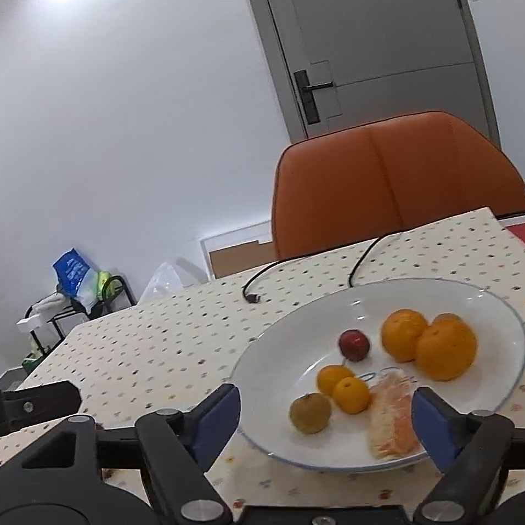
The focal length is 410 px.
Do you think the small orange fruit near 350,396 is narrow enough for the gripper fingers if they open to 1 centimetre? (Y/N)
N
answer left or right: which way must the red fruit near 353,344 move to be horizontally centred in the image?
left
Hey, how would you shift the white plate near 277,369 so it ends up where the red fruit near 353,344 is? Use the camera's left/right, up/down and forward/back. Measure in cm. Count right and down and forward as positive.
(6, -2, 0)
